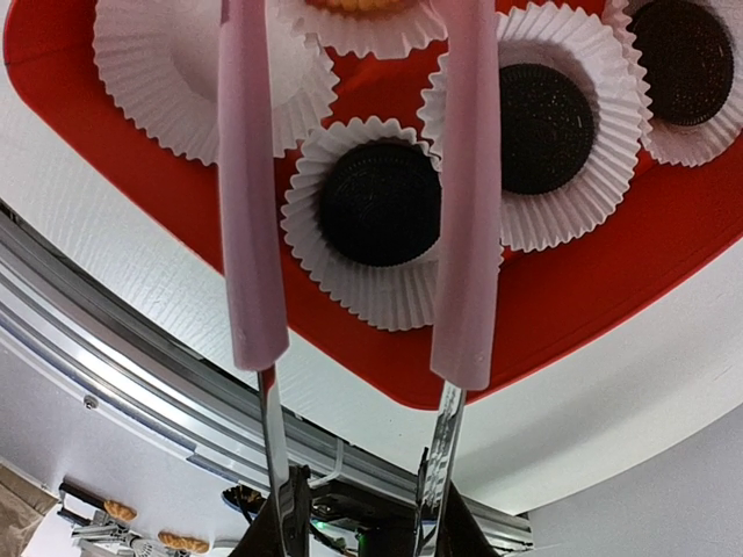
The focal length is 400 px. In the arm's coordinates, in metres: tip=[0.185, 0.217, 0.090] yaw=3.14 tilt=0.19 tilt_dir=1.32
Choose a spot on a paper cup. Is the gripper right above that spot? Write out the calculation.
Paper cup: pixel (156, 46)
Spot straight below the gripper: (365, 356)
Offset right in the image ≈ -0.069 m
Offset up in the image ≈ 0.097 m
Image right, in the arm's axes = (cos(yaw), sin(yaw)) = (cos(3.14), sin(3.14)) = (-1.000, 0.002)
Image up, in the arm's axes = (-sin(yaw), cos(yaw)) = (-0.002, -1.000)
Move = offset right × image right + offset up × image up = -0.069 × (-1.000, 0.002) + 0.097 × (-0.002, -1.000) = (0.069, -0.097) m
New position = tip + move = (0.185, 0.217) + (0.069, -0.097) = (0.254, 0.120) m
Length of the move = √(0.069² + (-0.097)²) = 0.119 m
Lined up (within 0.02 m)? 0.119 ≥ 0.02, so no
